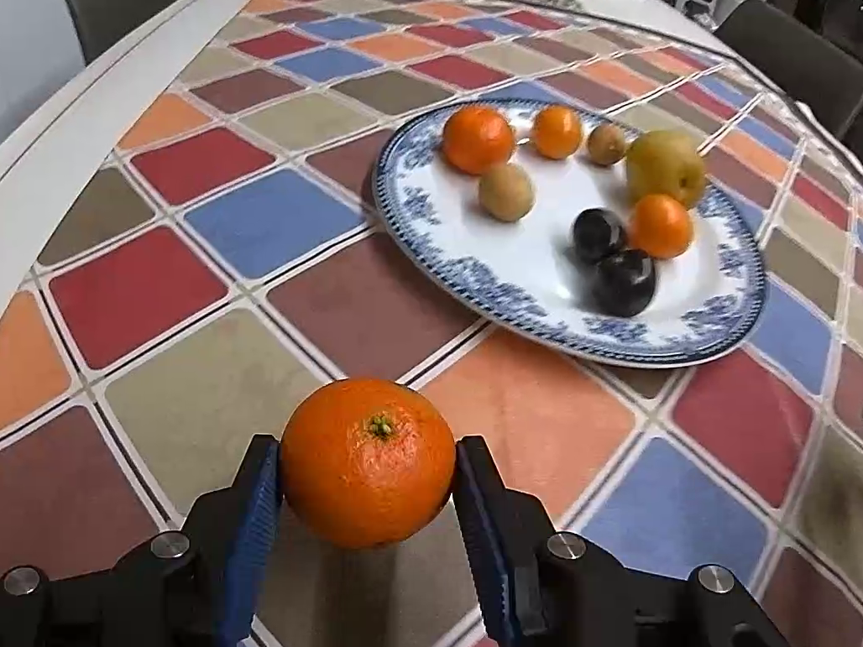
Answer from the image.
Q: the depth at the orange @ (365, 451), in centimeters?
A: It's about 10 cm away.
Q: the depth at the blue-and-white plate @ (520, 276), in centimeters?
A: It's about 21 cm away.
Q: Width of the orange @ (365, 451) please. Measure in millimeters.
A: Approximately 36 mm.
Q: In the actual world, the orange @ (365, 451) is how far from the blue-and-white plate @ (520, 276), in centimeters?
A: It's about 14 cm.
